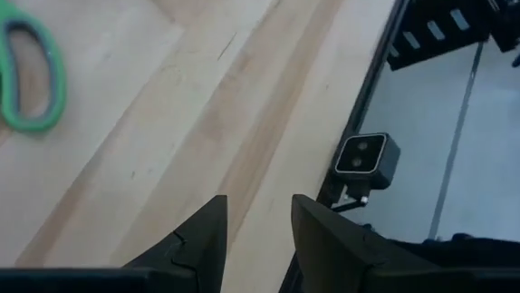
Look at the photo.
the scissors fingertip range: 184 millimeters.
